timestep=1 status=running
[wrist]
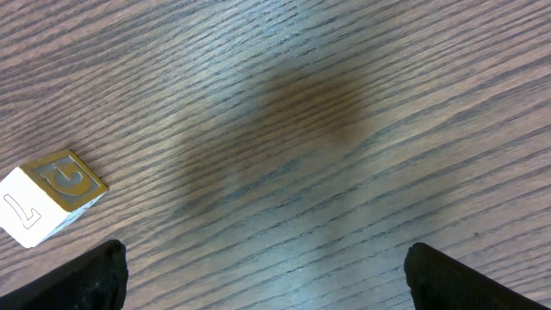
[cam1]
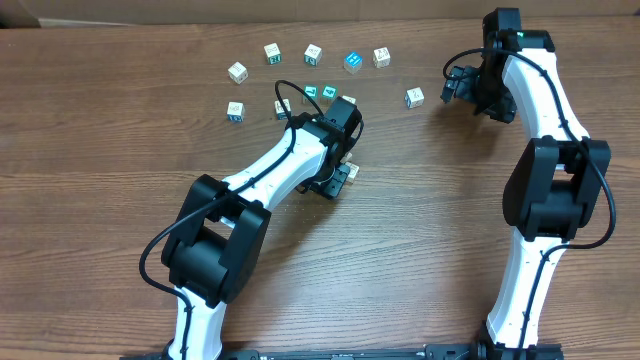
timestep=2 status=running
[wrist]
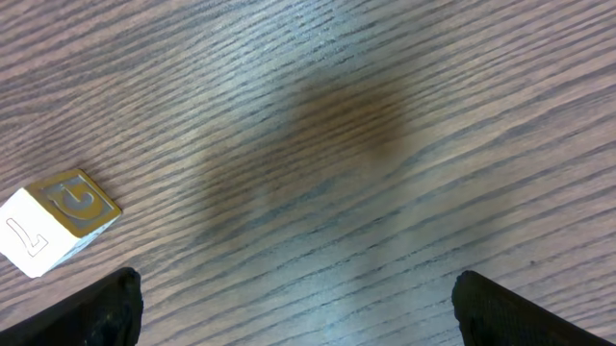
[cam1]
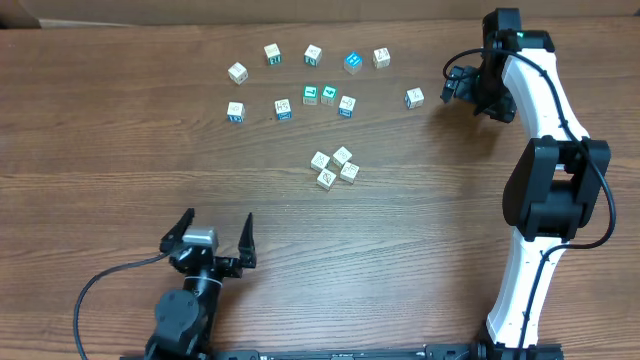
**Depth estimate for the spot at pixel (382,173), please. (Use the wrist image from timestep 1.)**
around 0.139 m

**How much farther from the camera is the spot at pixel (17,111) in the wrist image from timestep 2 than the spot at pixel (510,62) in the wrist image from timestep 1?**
0.020 m

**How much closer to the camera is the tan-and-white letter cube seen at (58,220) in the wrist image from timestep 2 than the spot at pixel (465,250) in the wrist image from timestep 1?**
0.024 m

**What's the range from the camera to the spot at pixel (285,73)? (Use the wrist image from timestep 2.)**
around 0.131 m

